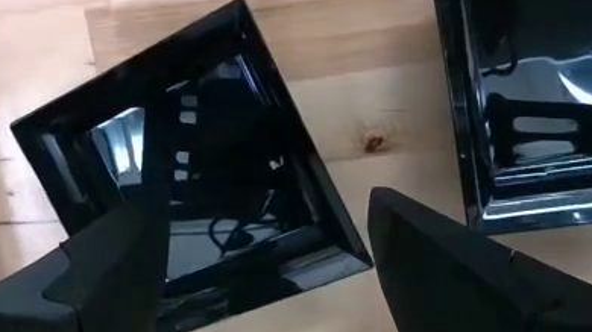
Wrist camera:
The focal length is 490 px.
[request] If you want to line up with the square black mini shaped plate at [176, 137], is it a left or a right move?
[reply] Left.
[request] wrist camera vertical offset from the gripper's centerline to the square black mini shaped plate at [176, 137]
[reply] Up 0.6 inches.
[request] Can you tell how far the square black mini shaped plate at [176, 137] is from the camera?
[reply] 4.5 inches.
